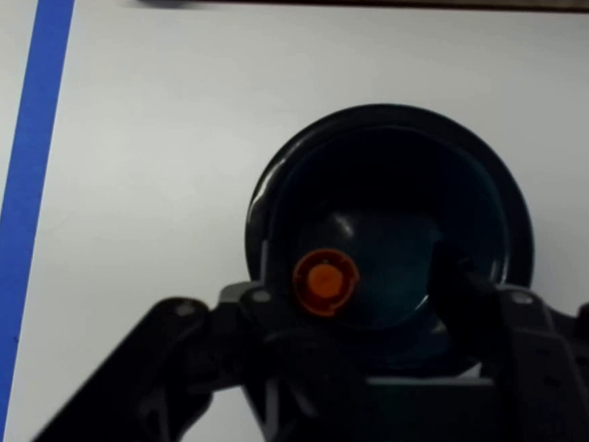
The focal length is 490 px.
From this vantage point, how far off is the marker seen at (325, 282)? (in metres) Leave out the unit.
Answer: 0.139
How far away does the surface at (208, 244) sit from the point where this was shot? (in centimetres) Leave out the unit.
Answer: 27.6
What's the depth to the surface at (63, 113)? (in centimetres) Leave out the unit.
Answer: 29.0
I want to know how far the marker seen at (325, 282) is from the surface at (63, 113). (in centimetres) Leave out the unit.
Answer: 22.7
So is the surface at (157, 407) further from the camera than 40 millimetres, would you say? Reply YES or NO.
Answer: YES
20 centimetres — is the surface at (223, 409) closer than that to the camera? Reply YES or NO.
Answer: NO
